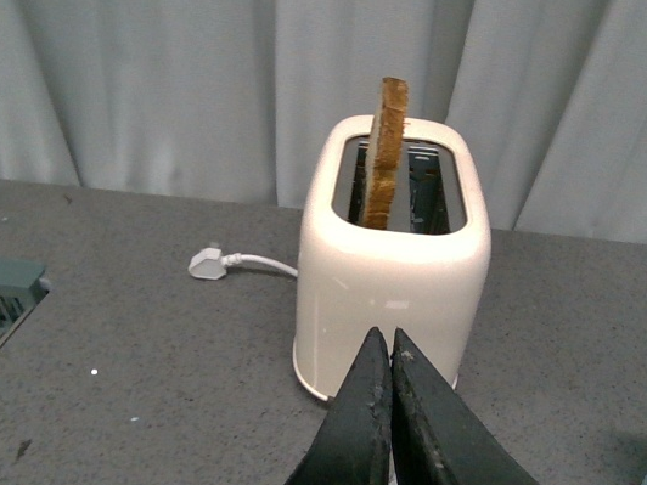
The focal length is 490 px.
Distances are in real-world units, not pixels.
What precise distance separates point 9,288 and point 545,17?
597 mm

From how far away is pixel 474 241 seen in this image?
302 millimetres

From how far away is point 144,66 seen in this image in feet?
1.82

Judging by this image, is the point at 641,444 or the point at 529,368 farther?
the point at 529,368

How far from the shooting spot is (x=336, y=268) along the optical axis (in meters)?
0.30

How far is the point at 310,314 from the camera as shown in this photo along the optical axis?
339 mm

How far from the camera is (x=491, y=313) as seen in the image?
48.7 cm

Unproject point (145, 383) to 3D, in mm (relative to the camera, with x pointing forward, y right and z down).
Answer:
(399, -147, 117)

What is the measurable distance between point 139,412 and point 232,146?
0.34m

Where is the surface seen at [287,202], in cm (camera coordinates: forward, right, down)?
(62.3, -4.5, -5.1)

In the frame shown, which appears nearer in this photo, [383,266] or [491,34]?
[383,266]

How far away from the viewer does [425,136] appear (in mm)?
422

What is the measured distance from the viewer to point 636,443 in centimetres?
36.8

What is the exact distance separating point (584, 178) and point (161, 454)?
0.52m

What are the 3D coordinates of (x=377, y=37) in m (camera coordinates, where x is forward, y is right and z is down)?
(0.496, 0.055, -0.208)

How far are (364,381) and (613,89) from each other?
0.53 meters

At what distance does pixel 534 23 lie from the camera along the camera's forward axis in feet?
1.55

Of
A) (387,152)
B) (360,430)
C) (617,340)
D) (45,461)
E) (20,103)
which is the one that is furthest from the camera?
(20,103)

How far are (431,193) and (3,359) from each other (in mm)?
394

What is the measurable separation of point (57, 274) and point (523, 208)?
53.5cm

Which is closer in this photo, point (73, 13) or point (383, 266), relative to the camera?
point (383, 266)

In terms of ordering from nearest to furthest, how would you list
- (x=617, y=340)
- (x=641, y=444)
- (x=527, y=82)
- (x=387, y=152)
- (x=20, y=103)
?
(x=387, y=152), (x=641, y=444), (x=617, y=340), (x=527, y=82), (x=20, y=103)

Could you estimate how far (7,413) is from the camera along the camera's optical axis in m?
0.37
